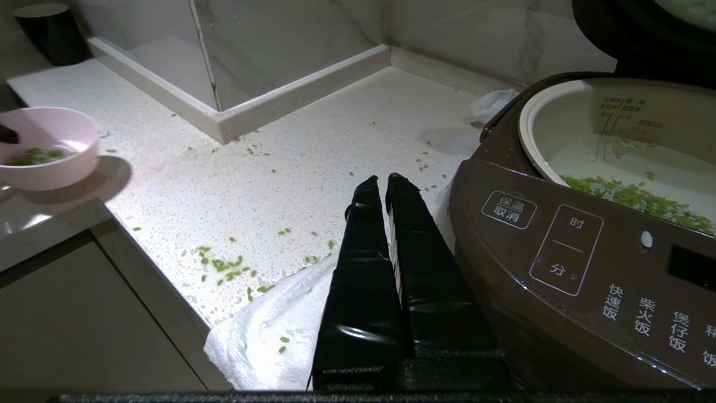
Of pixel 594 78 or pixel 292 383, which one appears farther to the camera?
pixel 594 78

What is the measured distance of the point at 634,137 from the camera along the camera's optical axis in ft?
1.211

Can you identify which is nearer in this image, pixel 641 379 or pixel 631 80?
pixel 641 379

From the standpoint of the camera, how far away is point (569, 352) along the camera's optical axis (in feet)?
0.440

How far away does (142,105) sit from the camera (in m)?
0.629

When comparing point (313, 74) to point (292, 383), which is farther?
point (313, 74)

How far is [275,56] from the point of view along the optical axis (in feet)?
1.854

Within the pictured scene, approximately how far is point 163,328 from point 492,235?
0.702m

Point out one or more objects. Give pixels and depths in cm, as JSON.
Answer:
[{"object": "white cloth", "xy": [268, 336], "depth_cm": 32.4}]

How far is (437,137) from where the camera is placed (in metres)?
0.571

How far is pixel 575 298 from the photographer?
0.458 feet

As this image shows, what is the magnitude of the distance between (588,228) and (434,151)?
39.3cm

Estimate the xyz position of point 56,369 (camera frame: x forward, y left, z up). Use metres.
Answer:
(0.549, 0.464, -0.254)

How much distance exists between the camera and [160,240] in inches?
16.23

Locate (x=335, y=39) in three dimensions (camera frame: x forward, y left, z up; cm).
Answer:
(64.5, 4.6, 29.2)

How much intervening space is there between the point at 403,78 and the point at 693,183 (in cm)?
50.8

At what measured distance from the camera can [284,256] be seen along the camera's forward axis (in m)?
0.397

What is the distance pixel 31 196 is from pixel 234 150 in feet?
0.842
